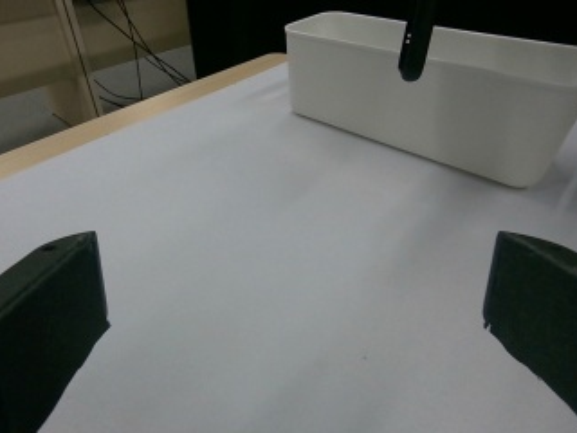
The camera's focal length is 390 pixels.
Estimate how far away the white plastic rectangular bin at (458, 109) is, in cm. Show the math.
Real size ~ 26.3 cm
Opposite edges: (286, 37), (575, 124)
Apparent size = sqrt((575 - 286)**2 + (124 - 37)**2) = 302 px
Distance from the camera = focal length * real size / apparent size = 390 * 26.3 / 302 = 34.0 cm
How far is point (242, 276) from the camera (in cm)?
27.0
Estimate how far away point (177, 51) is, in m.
1.855
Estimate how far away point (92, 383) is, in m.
0.211
